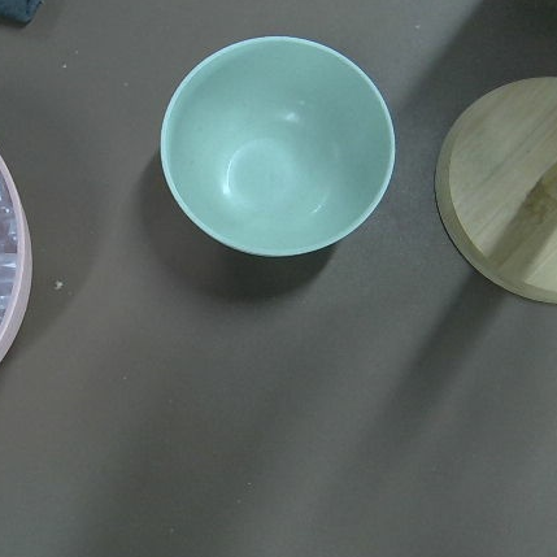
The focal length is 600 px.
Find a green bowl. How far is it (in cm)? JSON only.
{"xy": [278, 169], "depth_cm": 39.6}
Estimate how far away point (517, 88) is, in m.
0.40
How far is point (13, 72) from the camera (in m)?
0.43
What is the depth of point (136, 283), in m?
0.39
